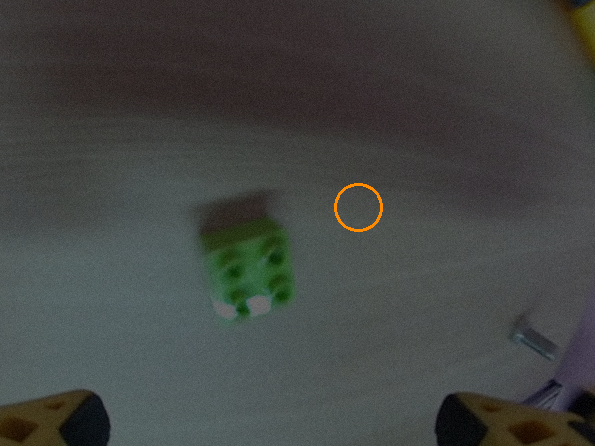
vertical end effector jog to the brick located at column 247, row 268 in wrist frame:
Up: 0.6 cm
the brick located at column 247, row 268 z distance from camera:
14.2 cm
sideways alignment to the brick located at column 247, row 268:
Left: 0.9 cm
